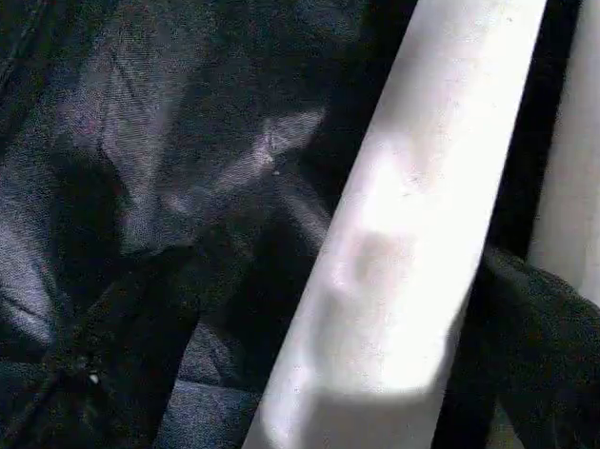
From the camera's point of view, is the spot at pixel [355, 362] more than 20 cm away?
nope
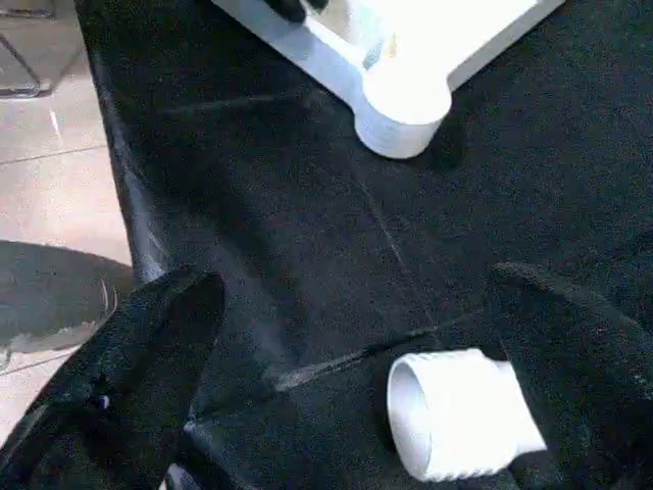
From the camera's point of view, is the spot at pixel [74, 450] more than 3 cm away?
yep
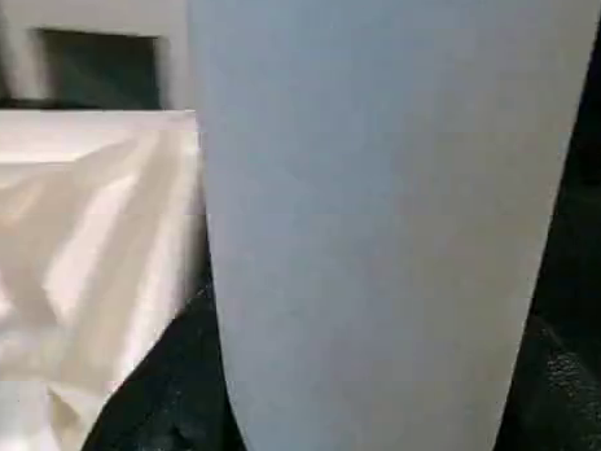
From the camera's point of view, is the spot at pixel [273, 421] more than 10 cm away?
nope
